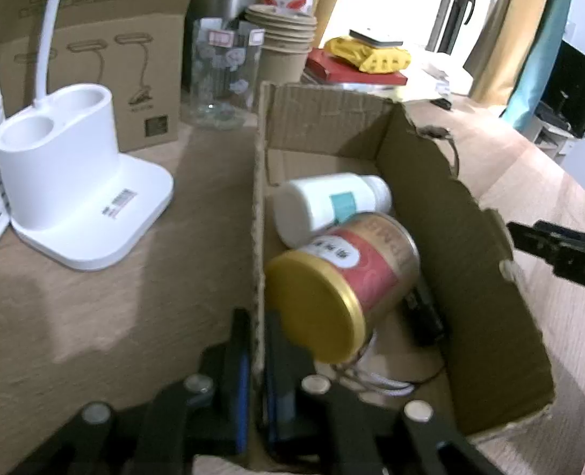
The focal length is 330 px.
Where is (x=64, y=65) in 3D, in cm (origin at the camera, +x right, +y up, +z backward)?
(-15.5, 12.3, -16.5)

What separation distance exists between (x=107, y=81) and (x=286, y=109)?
0.481ft

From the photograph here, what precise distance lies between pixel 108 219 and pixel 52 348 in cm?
8.7

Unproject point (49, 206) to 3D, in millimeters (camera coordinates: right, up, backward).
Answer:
(-143, 19, -156)

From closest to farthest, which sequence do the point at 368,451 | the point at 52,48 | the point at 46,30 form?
the point at 368,451 → the point at 46,30 → the point at 52,48

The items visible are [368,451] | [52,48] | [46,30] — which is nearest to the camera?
[368,451]

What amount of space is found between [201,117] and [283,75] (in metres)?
0.10

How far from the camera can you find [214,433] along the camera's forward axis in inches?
2.55

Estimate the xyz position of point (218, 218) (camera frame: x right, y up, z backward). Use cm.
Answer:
(-5.0, 1.3, -21.6)

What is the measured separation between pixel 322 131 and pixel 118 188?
175 mm

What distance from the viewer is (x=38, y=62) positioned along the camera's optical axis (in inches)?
5.01

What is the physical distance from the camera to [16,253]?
0.508ft

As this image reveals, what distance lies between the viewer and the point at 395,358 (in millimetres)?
167

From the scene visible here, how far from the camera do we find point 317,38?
0.46m

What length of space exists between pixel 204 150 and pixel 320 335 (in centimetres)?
19.9

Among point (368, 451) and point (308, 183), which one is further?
point (308, 183)

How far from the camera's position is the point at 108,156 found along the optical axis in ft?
0.64

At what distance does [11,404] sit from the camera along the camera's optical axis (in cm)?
9.9

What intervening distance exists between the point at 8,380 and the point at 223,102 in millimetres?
274

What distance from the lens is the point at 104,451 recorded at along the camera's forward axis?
1.96 inches

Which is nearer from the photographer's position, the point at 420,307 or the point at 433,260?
the point at 420,307

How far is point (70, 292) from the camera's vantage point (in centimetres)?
15.1

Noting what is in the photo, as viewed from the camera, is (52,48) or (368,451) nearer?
(368,451)
